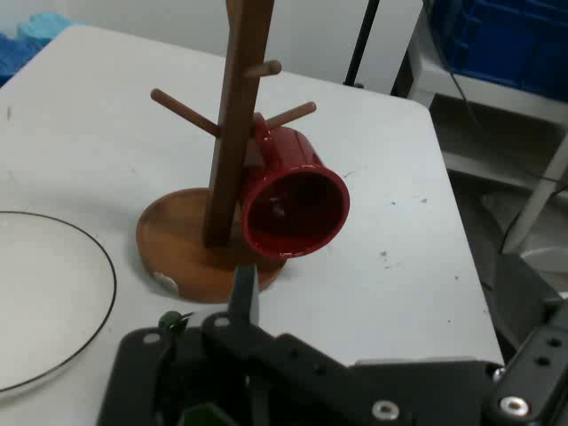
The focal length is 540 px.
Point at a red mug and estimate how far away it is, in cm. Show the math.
Position in the image: (295, 200)
Edge pixels: (282, 259), (306, 139)
Size in pixels = sqrt((306 - 282)^2 + (259 - 139)^2) = 122 px
Real size ≈ 11.2 cm
Distance from the camera = focal length * real size / size in pixels = 540 * 11.2 / 122 = 49.6 cm
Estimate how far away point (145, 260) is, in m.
0.480
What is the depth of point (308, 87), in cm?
86.4
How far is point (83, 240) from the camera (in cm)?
46.7
